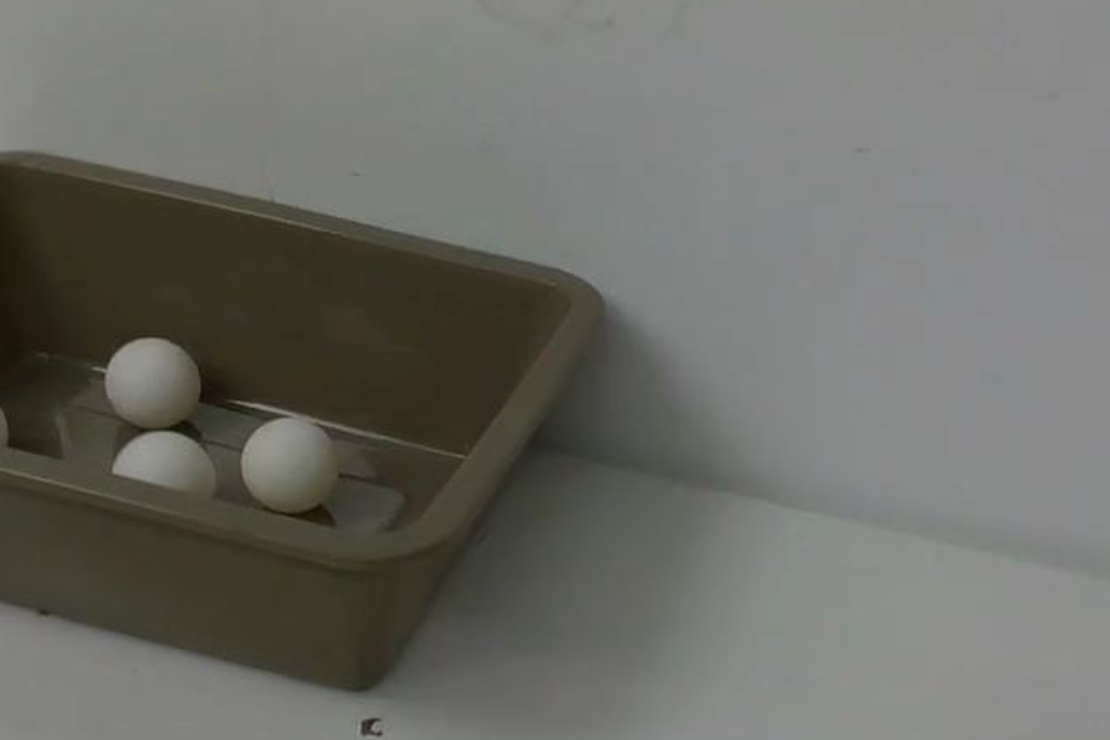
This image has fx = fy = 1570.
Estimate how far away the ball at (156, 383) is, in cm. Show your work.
Physical span ≈ 4.0 cm
Edges: (105, 383), (200, 383)
Span in the image = 200 - 105 = 95 px
Distance from the camera = focal length × physical span / span in the image = 1570 × 4.0 / 95 = 66.1 cm
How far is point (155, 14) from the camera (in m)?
0.663
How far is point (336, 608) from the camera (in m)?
0.537
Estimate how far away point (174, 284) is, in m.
0.708
